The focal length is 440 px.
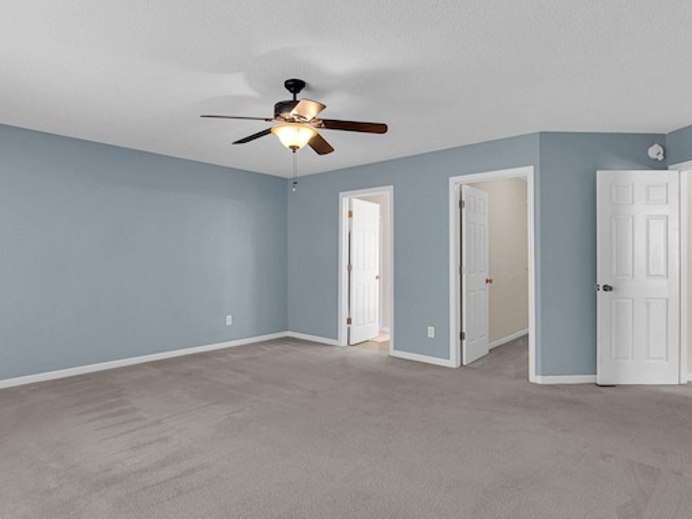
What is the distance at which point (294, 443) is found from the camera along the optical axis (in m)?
2.90

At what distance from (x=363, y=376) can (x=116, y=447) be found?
94.6 inches

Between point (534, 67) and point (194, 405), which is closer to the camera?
point (534, 67)

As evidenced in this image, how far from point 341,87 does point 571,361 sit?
3.39m

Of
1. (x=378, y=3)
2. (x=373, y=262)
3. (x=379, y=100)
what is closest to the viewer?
(x=378, y=3)

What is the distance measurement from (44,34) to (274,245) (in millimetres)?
4329

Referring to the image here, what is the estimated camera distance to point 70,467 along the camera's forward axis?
8.28 ft

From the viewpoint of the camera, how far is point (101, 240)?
472 centimetres

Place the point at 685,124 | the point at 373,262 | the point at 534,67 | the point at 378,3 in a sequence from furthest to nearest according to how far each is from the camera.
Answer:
the point at 373,262
the point at 685,124
the point at 534,67
the point at 378,3

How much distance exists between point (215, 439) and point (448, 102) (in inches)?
119

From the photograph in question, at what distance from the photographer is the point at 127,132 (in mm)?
4281

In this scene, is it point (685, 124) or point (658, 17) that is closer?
point (658, 17)

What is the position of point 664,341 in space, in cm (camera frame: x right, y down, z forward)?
(304, 78, 431)

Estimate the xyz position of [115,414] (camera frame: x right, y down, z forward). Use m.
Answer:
(-1.81, 1.22, 3.38)

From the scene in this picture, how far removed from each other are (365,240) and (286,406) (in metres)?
3.30

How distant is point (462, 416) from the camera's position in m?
3.44

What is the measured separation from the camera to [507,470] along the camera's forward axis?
2.57 meters

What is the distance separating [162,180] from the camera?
17.2 ft

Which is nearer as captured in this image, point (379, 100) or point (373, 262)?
point (379, 100)

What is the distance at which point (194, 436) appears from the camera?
2.98 metres

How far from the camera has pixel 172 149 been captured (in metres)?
4.96

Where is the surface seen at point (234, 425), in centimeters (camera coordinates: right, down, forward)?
(-82, 121, 319)

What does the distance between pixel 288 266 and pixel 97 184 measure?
2.87m
